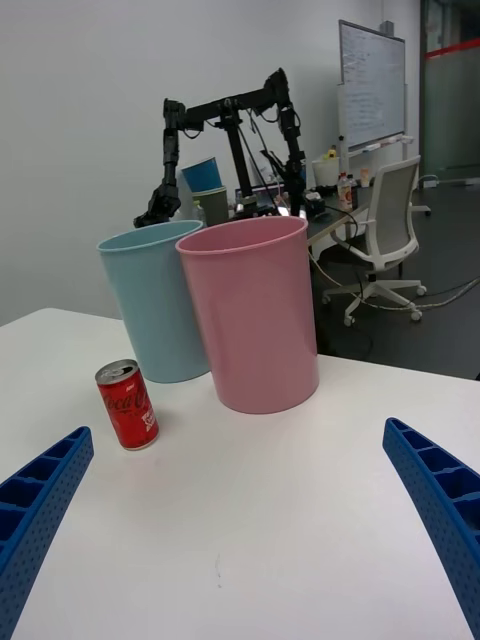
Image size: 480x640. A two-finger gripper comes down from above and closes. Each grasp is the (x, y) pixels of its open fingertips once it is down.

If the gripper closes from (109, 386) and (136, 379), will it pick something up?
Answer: No

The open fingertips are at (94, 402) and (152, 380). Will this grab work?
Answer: Yes

